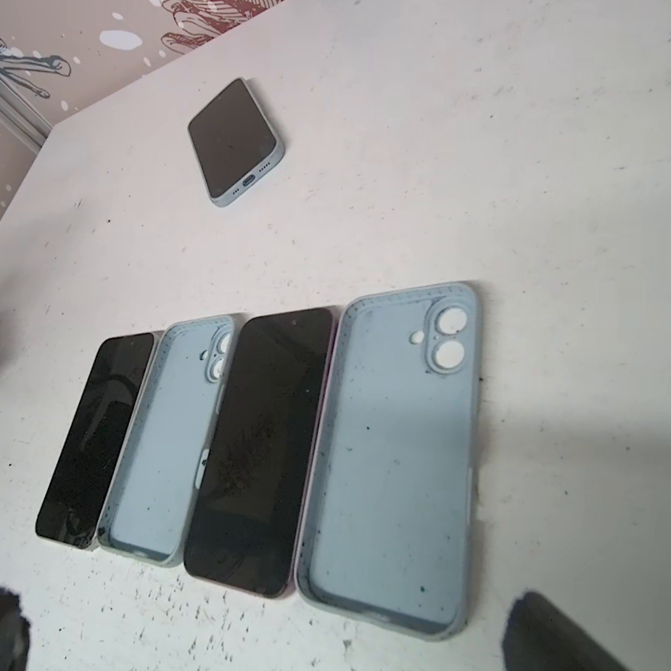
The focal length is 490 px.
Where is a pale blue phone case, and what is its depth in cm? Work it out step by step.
Pixel: (388, 516)
Endpoints: (379, 623), (397, 291)
Apparent size = √((397 - 379)² + (623 - 291)²) = 332 px
Real size ≈ 15.4 cm
Distance = focal length × real size / apparent size = 490 × 15.4 / 332 = 22.7 cm
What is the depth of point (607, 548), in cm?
17.4
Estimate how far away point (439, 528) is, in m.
0.207
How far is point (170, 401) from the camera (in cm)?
33.9
